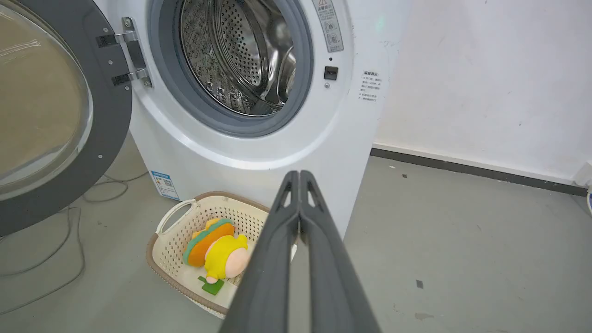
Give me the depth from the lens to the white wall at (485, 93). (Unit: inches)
29.5 inches
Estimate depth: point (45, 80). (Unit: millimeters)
343 millimeters
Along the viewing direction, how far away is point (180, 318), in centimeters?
49.3 centimeters
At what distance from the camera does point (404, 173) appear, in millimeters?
936 millimeters
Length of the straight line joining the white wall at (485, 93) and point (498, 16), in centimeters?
23.4 centimeters
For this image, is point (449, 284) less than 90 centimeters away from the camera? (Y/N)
Y
